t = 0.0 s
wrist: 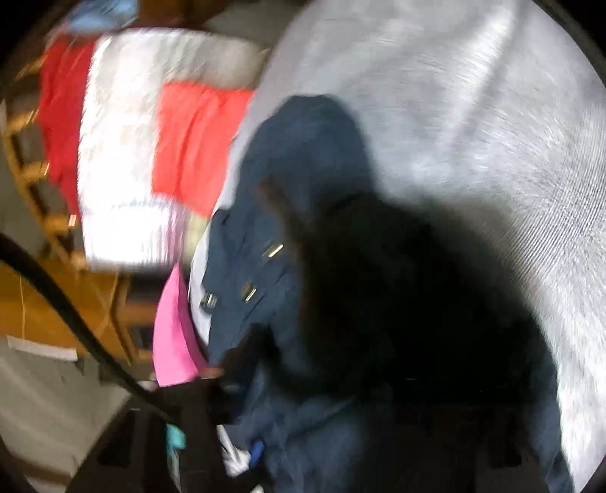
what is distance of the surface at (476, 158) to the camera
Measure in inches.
2.6
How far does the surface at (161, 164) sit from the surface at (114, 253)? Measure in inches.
18.7
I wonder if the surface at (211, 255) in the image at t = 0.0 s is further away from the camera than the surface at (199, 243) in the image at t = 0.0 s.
No.
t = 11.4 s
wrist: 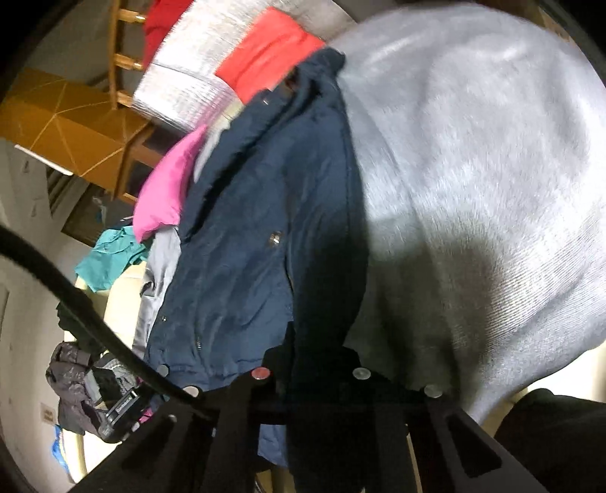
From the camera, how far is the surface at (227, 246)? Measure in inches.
9.5
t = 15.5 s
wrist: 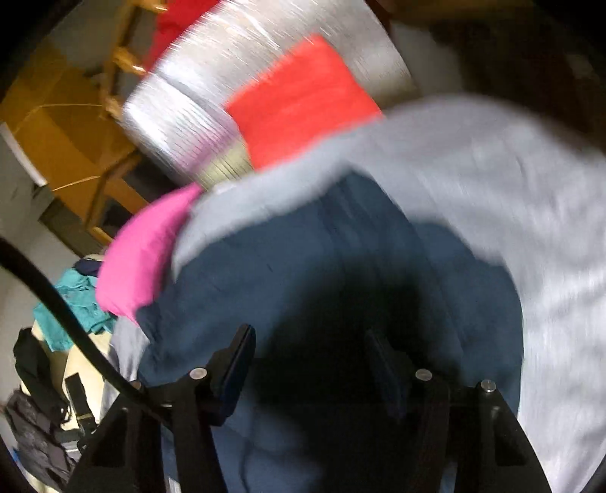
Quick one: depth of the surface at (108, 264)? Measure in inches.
19.7
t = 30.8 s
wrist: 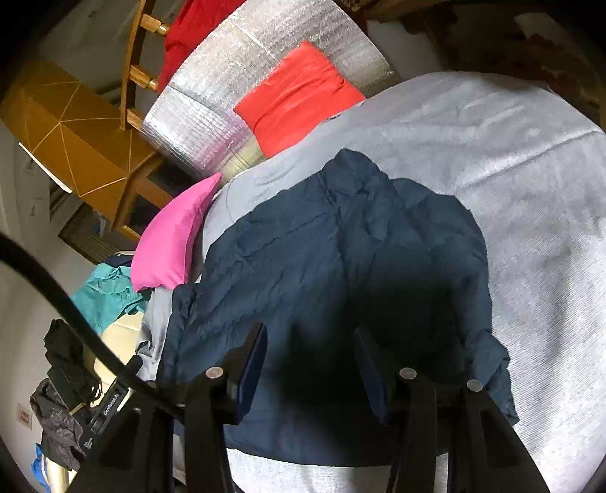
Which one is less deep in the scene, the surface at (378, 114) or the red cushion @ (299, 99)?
surface at (378, 114)
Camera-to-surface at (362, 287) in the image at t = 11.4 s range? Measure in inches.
5.2
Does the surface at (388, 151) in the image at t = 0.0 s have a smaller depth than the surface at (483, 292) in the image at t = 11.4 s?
No.
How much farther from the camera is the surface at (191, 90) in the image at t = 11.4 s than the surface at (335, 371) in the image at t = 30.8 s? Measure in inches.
25.0
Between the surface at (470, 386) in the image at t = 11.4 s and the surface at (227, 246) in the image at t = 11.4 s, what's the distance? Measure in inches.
9.5
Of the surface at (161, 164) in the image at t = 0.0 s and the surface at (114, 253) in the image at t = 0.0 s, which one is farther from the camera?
surface at (114, 253) in the image at t = 0.0 s
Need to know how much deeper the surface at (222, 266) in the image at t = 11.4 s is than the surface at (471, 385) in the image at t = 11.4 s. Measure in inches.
6.3
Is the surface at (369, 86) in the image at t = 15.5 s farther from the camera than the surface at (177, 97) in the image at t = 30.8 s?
No.
